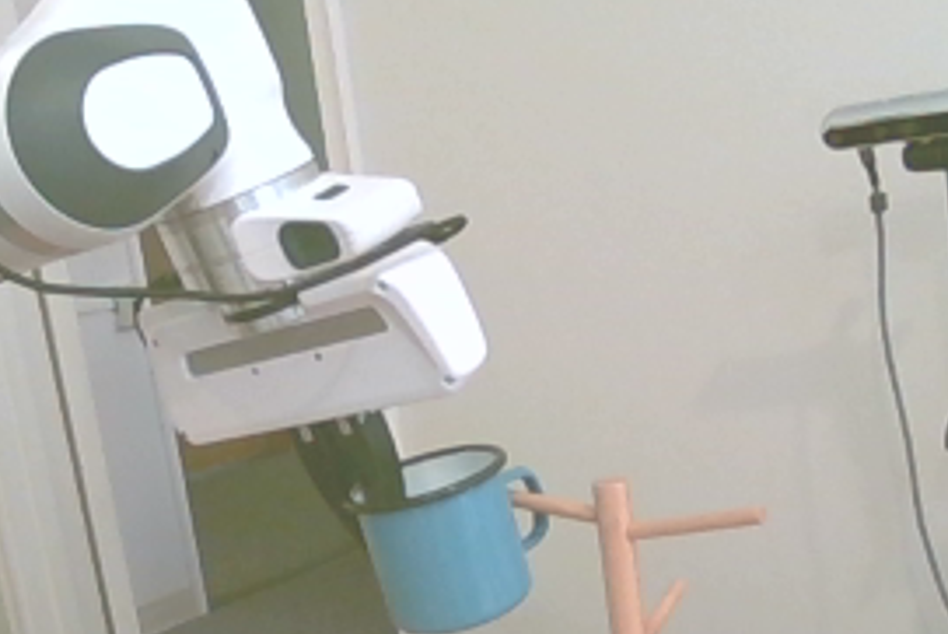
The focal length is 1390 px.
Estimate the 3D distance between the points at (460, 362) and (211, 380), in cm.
16.0
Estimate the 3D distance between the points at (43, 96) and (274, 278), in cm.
14.2
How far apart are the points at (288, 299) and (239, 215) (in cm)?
5.0
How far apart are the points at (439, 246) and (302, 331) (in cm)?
8.5
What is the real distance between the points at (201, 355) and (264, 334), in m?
0.049
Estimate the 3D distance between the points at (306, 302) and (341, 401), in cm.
5.4
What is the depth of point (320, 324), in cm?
70.5
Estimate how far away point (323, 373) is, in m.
0.717
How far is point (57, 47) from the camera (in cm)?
58.2
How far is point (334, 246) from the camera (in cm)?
65.5
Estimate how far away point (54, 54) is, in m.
0.580
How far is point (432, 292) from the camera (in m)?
0.667
